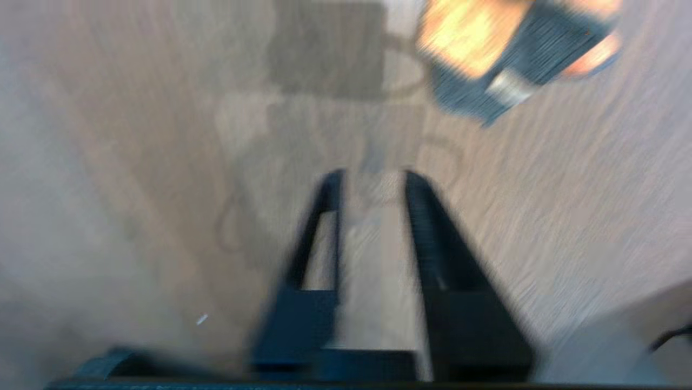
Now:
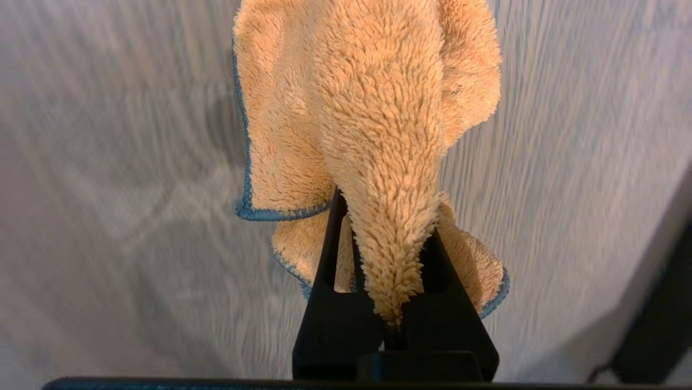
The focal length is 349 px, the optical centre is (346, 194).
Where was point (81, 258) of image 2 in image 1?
[174, 136]
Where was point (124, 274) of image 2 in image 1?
[211, 160]
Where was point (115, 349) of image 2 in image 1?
[192, 236]
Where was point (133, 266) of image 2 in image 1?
[221, 152]
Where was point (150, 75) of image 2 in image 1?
out of view
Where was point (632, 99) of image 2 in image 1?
out of view
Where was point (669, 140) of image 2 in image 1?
out of view
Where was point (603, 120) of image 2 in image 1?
out of view
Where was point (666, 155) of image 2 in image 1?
out of view
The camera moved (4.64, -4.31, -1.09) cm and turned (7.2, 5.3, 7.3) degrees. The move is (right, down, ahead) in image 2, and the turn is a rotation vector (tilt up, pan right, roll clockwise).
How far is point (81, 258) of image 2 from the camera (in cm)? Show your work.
Match in image 1: (174, 136)
Lens distortion: small
Corrected for the turn = (174, 136) rotated by (-7.2, -5.3, -7.3) degrees = (130, 204)
Disparity in y = 204 - 258 = -54 px
Pixels from centre = 204 - 194 = 10 px
Depth = (focal length * move down - pixels from centre * move ahead) / disparity = (349 * (-4.31) - 10 * (-1.09)) / (-54) = (-1504.19 - (-10.9)) / (-54) = -1493.29 / (-54) = 27.7 cm
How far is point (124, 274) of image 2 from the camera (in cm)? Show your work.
Match in image 1: (211, 160)
Lens distortion: small
Corrected for the turn = (211, 160) rotated by (-7.2, -5.3, -7.3) degrees = (172, 224)
Disparity in y = 224 - 274 = -50 px
Pixels from centre = 224 - 194 = 30 px
Depth = (focal length * move down - pixels from centre * move ahead) / disparity = (349 * (-4.31) - 30 * (-1.09)) / (-50) = (-1504.19 - (-32.7)) / (-50) = -1471.49 / (-50) = 29.4 cm
